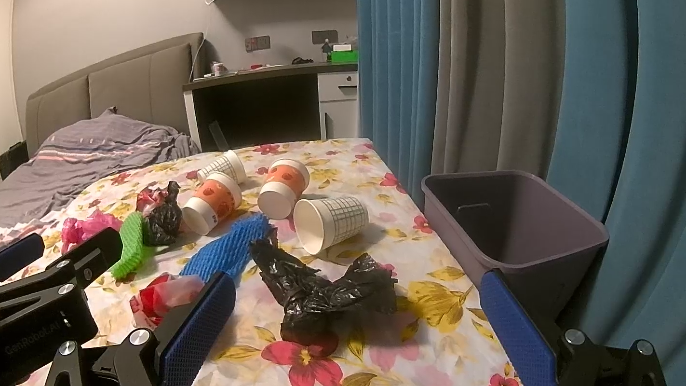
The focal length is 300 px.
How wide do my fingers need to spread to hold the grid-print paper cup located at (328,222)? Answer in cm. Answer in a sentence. A grasp on the grid-print paper cup located at (328,222) requires a jaw opening of about 5.6cm.
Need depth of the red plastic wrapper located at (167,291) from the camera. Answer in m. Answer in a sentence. The range from the camera to the red plastic wrapper located at (167,291) is 0.224m.
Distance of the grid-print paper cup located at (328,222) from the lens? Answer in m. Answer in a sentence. Along the camera's viewing axis, the grid-print paper cup located at (328,222) is 0.337m out.
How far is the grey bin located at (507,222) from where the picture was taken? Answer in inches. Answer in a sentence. The grey bin located at (507,222) appears at a camera distance of 20.4in.
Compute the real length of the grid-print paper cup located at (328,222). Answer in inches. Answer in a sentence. In the real world, the longest dimension of the grid-print paper cup located at (328,222) is about 3.6in.
